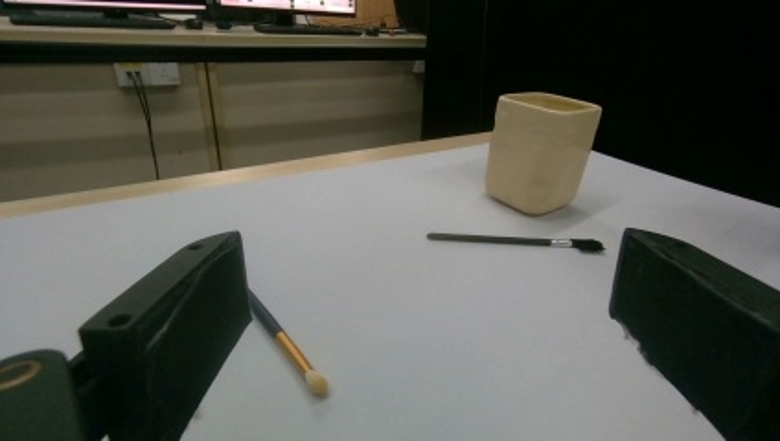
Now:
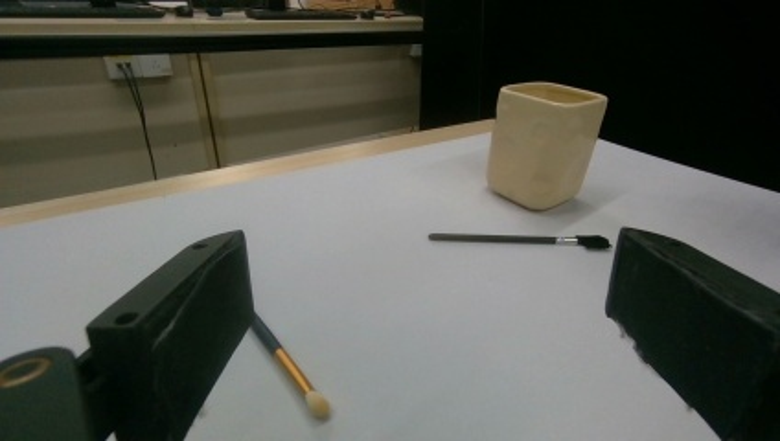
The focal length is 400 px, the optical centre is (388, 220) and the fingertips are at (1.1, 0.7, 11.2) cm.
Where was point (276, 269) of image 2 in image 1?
[277, 262]
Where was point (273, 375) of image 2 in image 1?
[274, 356]
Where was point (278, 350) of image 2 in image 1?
[280, 333]
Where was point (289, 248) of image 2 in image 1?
[290, 244]
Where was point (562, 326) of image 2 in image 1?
[555, 321]
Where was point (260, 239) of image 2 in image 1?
[261, 236]
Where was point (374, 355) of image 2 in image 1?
[372, 341]
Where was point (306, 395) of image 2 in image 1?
[305, 374]
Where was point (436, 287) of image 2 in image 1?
[434, 283]
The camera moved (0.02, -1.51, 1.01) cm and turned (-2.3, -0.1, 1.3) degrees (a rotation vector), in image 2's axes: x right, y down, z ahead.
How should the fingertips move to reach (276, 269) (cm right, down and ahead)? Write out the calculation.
In image 1: (277, 262)
Lens distortion: small
Corrected for the turn = (277, 262) rotated by (2.3, 0.1, -1.3) degrees = (279, 248)
Shift in y = 248 - 269 = -21 px
Pixels from centre = 248 - 220 = 28 px
Depth = (focal length * move down - pixels from centre * move ahead) / shift = (400 * (-1.51) - 28 * 1.01) / (-21) = (-604 - 28.28) / (-21) = -632.28 / (-21) = 30.1 cm
Right of the camera = (x - centre x) * depth / focal length = (276 - 388) * 30.1 / 400 = -8.4 cm
Down from the camera = (y - centre y) * depth / focal length = (269 - 220) * 30.1 / 400 = 3.7 cm
From the fingertips = (right, down, depth) - fingertips = (-8.4, 3.7, 30.1) - (1.1, 0.7, 11.2) = (-9.5, 3.0, 18.9) cm
Is that point where the fingertips would close? no
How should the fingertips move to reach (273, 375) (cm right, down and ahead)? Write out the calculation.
In image 1: (274, 356)
Lens distortion: small
Corrected for the turn = (274, 356) rotated by (2.3, 0.1, -1.3) degrees = (279, 341)
Shift in y = 341 - 375 = -34 px
Pixels from centre = 341 - 220 = 121 px
Depth = (focal length * move down - pixels from centre * move ahead) / shift = (400 * (-1.51) - 121 * 1.01) / (-34) = (-604 - 122.21) / (-34) = -726.21 / (-34) = 21.4 cm
Right of the camera = (x - centre x) * depth / focal length = (273 - 388) * 21.4 / 400 = -6.2 cm
Down from the camera = (y - centre y) * depth / focal length = (375 - 220) * 21.4 / 400 = 8.3 cm
From the fingertips = (right, down, depth) - fingertips = (-6.2, 8.3, 21.4) - (1.1, 0.7, 11.2) = (-7.3, 7.6, 10.2) cm
Is that point where the fingertips would close? no
